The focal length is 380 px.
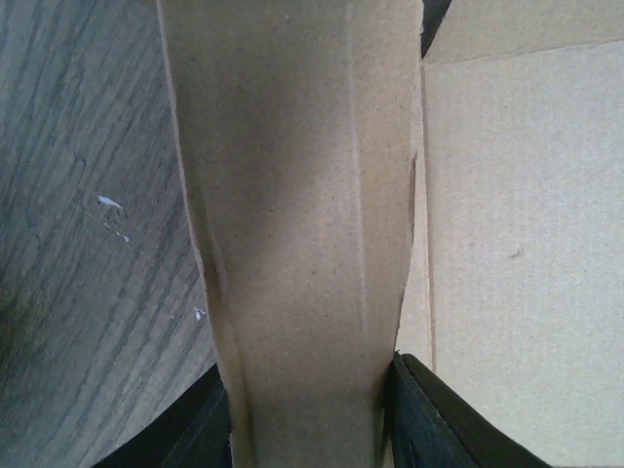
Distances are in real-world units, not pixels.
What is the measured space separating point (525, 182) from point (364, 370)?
104 millimetres

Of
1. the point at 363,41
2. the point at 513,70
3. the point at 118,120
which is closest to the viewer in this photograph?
the point at 363,41

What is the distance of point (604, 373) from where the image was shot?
0.155 meters

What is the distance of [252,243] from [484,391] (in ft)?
0.455

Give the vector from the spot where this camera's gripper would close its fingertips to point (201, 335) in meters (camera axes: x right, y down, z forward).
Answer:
(-0.054, 0.011, 0.081)

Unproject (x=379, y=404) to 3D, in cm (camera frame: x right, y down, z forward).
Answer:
(1.5, 3.9, 8.8)

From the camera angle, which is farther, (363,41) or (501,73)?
(501,73)

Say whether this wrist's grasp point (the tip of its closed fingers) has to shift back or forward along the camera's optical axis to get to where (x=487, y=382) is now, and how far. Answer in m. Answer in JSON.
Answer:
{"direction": "forward", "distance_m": 0.067}

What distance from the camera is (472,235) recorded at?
0.150 metres

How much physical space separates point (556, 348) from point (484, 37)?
0.411 feet

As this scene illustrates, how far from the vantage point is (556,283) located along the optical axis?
0.493 feet

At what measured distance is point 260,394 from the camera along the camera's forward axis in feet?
0.276

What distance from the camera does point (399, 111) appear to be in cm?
7.3

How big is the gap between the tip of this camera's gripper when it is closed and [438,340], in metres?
0.084

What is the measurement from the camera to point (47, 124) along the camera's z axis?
0.543 ft

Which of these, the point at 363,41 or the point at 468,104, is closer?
the point at 363,41

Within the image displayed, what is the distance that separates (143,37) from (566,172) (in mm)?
173

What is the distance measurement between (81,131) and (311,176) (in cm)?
14.1

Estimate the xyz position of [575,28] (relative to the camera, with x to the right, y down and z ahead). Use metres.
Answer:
(0.091, -0.073, 0.132)

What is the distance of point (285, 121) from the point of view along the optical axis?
0.069 meters

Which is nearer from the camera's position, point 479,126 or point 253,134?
point 253,134

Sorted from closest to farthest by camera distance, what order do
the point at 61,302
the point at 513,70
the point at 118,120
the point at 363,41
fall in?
the point at 363,41 → the point at 513,70 → the point at 118,120 → the point at 61,302

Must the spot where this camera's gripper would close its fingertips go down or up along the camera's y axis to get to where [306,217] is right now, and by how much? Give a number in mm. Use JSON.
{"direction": "up", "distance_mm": 38}

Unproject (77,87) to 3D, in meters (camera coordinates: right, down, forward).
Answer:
(-0.101, -0.064, 0.160)

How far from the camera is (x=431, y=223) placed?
15.1cm

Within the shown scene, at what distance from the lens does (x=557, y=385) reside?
0.158m

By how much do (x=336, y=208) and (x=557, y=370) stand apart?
0.141 m
